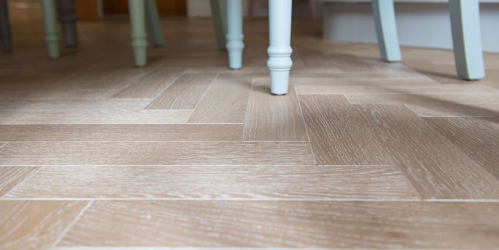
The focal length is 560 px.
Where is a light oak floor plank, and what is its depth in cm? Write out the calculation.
Position in the image: (218, 183)
Edge pixels: (9, 195), (410, 186)
Size in the image = sqrt((410 - 9)**2 + (195 - 186)**2) = 401 px
Actual size ~ 39.0 cm
Depth = focal length * actual size / size in the image = 560 * 39.0 / 401 = 54.5 cm
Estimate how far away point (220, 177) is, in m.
0.556
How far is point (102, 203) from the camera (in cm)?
51.0
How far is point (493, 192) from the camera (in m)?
0.521
